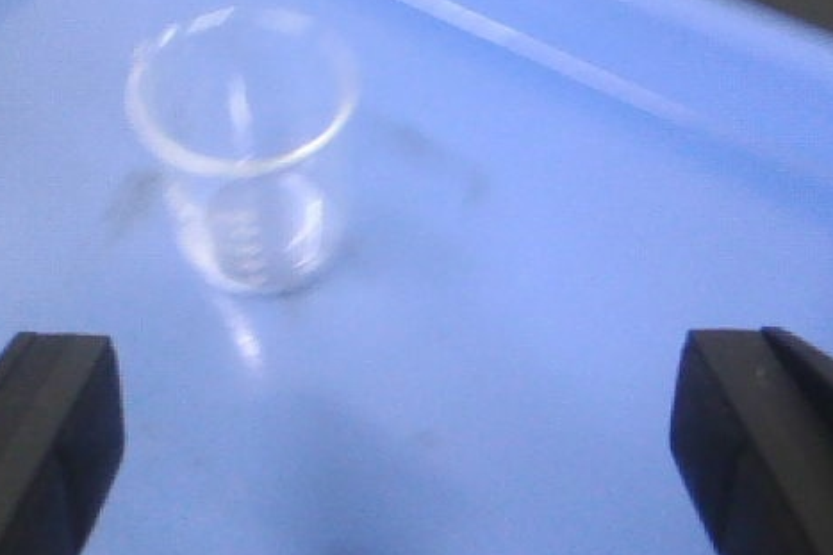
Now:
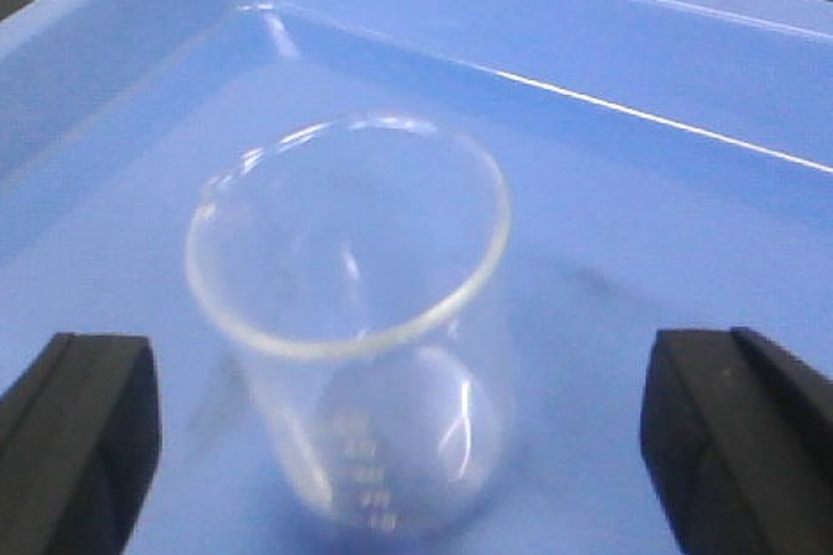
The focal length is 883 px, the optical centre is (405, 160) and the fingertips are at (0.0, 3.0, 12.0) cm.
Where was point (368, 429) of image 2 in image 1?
[250, 220]
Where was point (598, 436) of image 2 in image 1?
[405, 240]
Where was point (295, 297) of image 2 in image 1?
[201, 127]
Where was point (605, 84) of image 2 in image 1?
out of view
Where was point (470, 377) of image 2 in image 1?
[322, 194]
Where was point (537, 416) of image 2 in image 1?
[364, 225]
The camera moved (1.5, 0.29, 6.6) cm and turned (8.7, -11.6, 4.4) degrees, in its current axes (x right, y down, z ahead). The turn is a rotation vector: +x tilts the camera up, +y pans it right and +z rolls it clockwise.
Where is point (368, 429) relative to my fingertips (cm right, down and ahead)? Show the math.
In image 1: (250, 220)
Lens distortion: small
With the camera's turn undone = (250, 220) rotated by (-8.7, 11.6, -4.4) degrees = (439, 361)
Shift in x = 439 − 368 = 71 px
Pixels from centre = 439 − 405 = 34 px
Depth = (focal length × move right − pixels from centre × move ahead) / shift = (883 × 1.5 − 34 × 6.6) / 71 = (1324.5 − 224.4) / 71 = 1100.1 / 71 = 15.5 cm
Right of the camera = (x − centre x) × depth / focal length = (368 − 405) × 15.5 / 883 = -0.6 cm
Down from the camera = (y − centre y) × depth / focal length = (429 − 160) × 15.5 / 883 = 4.7 cm
From the fingertips = (right, down, depth) − fingertips = (-0.6, 4.7, 15.5) − (0.0, 3.0, 12.0) = (-0.6, 1.7, 3.5) cm
Between the fingers? no
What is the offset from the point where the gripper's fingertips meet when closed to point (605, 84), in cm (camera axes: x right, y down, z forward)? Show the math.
In image 1: out of view, so can't triangulate
Depth ≈ 22.7 cm
Right of the camera = (x − centre x) × depth / focal length = (605 − 405) × 22.7 / 883 = 5.1 cm
Down from the camera = (y − centre y) × depth / focal length = (84 − 160) × 22.7 / 883 = -2.0 cm
From the fingertips = (right, down, depth) − fingertips = (5.1, -2.0, 22.7) − (0.0, 3.0, 12.0) = (5.1, -5.0, 10.7) cm
Between the fingers? no
